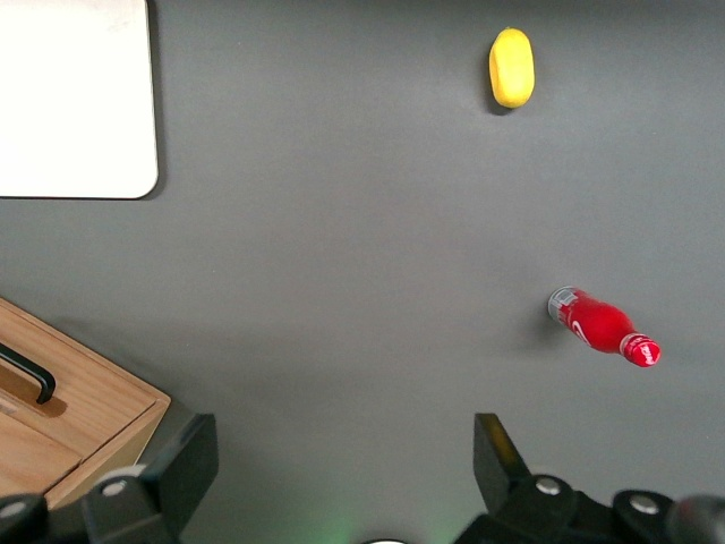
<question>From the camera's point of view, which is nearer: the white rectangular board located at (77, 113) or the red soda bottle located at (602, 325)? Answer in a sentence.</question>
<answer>I'd say the red soda bottle.</answer>
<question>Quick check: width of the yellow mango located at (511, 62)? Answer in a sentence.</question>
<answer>I'd put it at 1.9 inches.</answer>
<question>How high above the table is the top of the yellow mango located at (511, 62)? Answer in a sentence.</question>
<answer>Its top is 1.6 inches up.</answer>
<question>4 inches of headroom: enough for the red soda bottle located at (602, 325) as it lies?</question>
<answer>No.</answer>
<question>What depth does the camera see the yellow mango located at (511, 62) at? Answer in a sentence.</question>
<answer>It's 19.5 inches away.</answer>
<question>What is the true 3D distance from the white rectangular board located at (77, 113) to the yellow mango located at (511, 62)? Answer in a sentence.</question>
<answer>It's about 21.2 inches.</answer>
